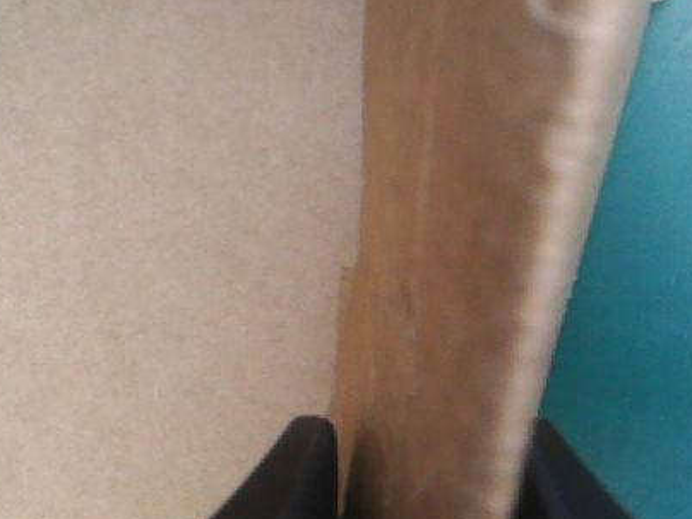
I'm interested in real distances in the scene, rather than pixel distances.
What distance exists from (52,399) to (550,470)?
12.7 centimetres

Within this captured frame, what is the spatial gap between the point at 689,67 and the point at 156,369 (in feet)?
0.393

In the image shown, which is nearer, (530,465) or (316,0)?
(530,465)

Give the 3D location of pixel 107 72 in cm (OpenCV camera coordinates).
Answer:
(-4.7, -3.7, 17.3)

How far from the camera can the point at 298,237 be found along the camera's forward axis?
0.165 m

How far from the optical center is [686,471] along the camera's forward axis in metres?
0.155

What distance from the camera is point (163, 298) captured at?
0.583 feet

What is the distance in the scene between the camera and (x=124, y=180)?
0.577 ft

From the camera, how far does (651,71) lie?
0.147 m

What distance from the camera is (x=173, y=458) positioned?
183 mm

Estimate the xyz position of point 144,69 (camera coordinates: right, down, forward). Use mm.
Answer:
(-39, -37, 170)

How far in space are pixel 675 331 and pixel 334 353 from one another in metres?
0.065

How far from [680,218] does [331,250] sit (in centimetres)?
6.5

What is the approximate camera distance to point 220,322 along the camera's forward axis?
174 millimetres

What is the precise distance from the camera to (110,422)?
0.187 m
